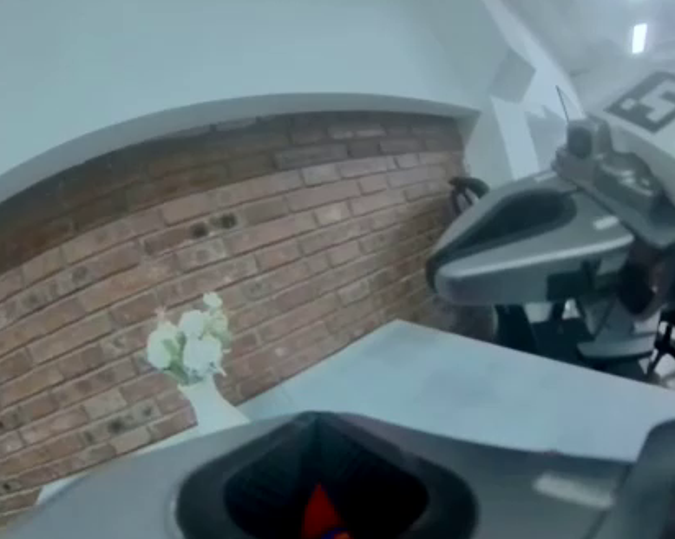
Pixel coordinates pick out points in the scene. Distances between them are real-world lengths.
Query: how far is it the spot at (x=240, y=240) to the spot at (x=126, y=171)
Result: 0.313 m
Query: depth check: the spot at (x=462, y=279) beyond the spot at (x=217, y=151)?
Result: Nope
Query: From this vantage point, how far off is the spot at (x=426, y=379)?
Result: 0.500 m
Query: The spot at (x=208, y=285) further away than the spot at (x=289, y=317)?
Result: Nope
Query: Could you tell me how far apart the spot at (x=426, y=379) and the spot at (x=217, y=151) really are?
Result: 0.717 m
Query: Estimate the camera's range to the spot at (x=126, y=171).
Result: 0.424 m
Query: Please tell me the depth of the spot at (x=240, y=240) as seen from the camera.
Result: 0.567 m
